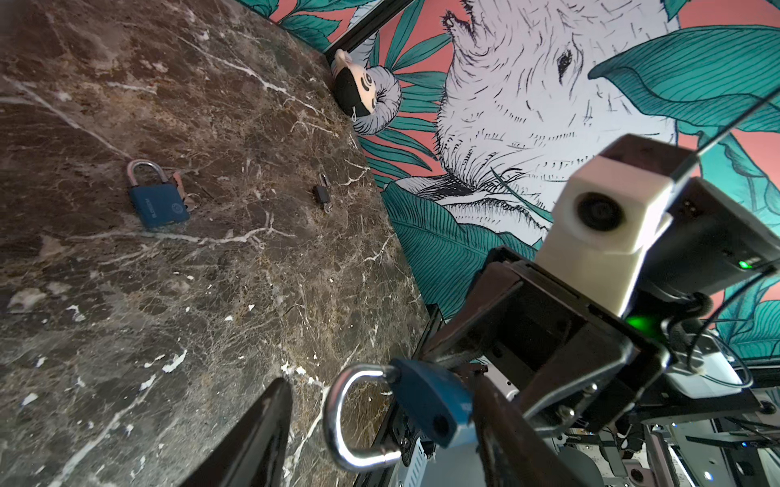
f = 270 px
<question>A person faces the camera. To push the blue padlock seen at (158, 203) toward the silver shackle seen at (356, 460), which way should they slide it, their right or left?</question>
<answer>Left</answer>
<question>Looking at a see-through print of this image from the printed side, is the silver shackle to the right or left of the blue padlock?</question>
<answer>Right</answer>
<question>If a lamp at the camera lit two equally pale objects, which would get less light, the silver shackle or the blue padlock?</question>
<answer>The blue padlock</answer>
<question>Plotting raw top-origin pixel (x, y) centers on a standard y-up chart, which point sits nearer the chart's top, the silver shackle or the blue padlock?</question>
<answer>The silver shackle</answer>
